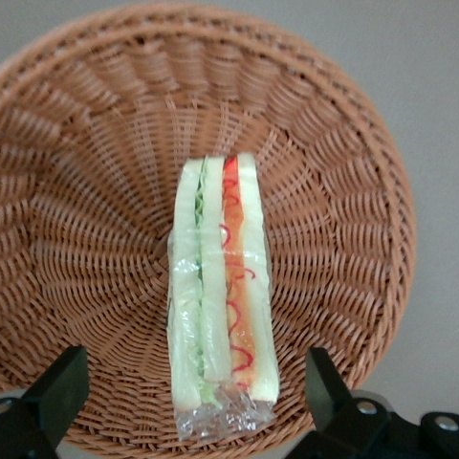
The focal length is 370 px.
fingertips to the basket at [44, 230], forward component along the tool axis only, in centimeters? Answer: 10.6 cm.
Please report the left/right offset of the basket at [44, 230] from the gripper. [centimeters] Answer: 11.7 cm left.
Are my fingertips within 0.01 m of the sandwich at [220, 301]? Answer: No.
